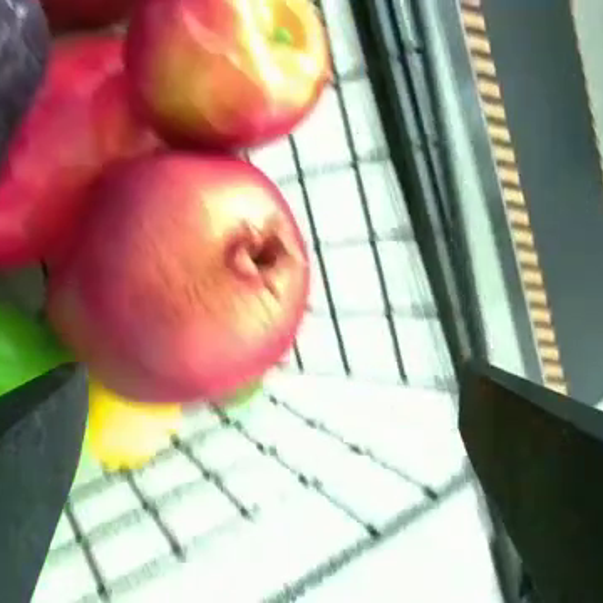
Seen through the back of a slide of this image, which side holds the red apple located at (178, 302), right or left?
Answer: right
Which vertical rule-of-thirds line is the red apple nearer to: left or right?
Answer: left
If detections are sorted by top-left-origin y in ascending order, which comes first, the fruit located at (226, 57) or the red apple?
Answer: the fruit
